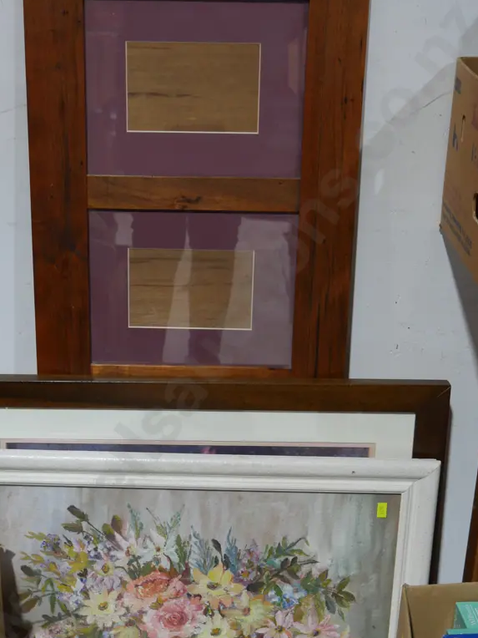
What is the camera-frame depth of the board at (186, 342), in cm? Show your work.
Edges: (91, 289), (294, 289)
True span across the line of sight ≈ 24.3 cm
Span in pixels = 294 − 91 = 203 px
Focal length ≈ 1090 px
Depth = focal length × true span / span in pixels = 1090 × 24.3 / 203 = 130.5 cm
